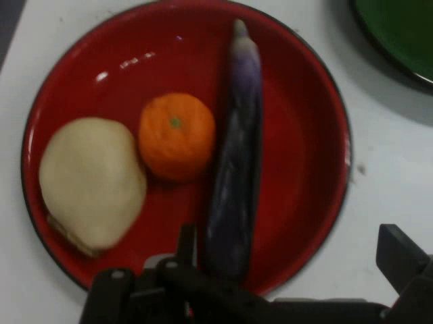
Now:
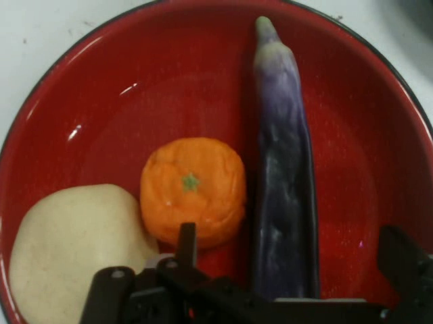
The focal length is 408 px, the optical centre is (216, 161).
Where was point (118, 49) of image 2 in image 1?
[134, 25]
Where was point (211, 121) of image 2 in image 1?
[194, 87]
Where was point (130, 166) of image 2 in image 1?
[129, 111]
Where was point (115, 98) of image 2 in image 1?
[126, 61]
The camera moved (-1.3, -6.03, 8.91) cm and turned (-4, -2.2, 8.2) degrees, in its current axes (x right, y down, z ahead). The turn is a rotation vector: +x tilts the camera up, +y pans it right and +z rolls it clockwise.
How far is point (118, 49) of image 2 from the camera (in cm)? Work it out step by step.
Match in image 1: (134, 25)
Lens distortion: small
Corrected for the turn = (134, 25) rotated by (4, 2.2, -8.2) degrees = (127, 6)
Disparity in y = 6 - 49 = -43 px
Pixels from centre = 6 - 161 = -155 px
Depth = (focal length · move down - pixels from centre · move ahead) / disparity = (408 · (-6.03) - (-155) · 8.91) / (-43) = (-2460.24 - (-1381.05)) / (-43) = -1079.19 / (-43) = 25.1 cm
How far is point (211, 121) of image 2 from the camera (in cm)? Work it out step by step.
Match in image 1: (194, 87)
Lens distortion: small
Corrected for the turn = (194, 87) rotated by (4, 2.2, -8.2) degrees = (197, 60)
Disparity in y = 60 - 121 = -61 px
Pixels from centre = 60 - 161 = -101 px
Depth = (focal length · move down - pixels from centre · move ahead) / disparity = (408 · (-6.03) - (-101) · 8.91) / (-61) = (-2460.24 - (-899.91)) / (-61) = -1560.33 / (-61) = 25.6 cm
